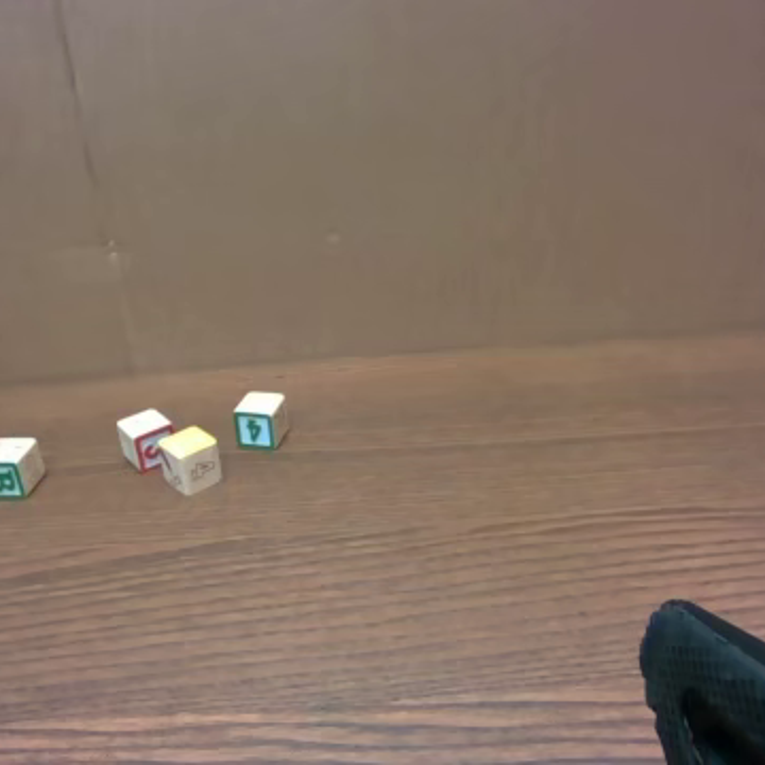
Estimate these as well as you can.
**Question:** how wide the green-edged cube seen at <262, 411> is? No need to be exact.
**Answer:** 4cm

